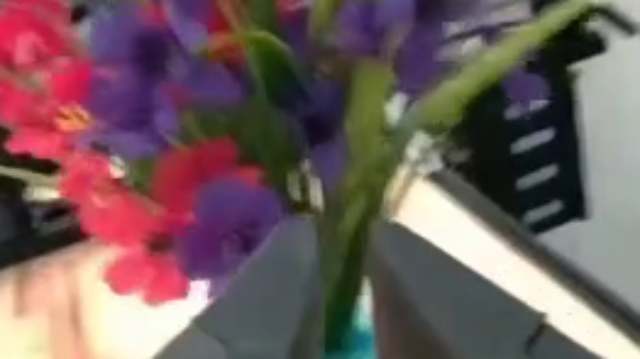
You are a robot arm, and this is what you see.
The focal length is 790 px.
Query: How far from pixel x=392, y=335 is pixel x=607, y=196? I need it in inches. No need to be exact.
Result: It's about 82 inches.
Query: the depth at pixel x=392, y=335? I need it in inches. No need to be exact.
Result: 4 inches.
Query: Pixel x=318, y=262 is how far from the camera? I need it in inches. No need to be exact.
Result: 4 inches or so.
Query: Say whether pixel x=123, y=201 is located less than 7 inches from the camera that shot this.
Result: no
